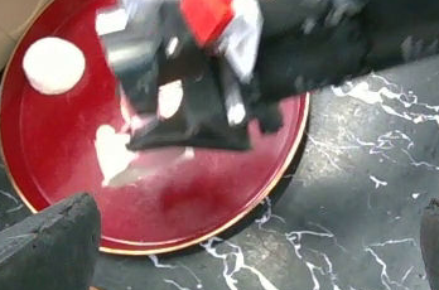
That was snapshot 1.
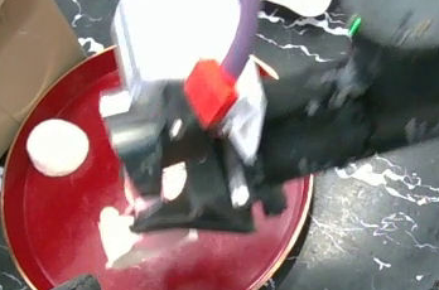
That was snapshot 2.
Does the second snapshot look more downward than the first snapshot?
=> No.
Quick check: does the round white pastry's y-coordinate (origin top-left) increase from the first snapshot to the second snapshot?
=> Yes.
